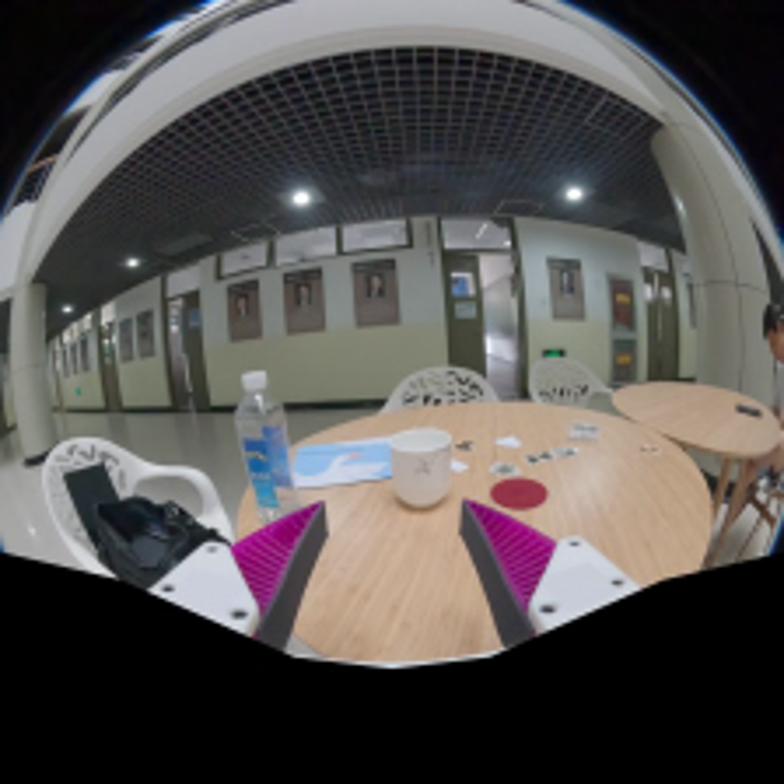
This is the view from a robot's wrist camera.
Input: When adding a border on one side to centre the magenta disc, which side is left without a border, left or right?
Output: Left
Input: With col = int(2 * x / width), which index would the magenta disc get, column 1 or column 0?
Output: Column 1
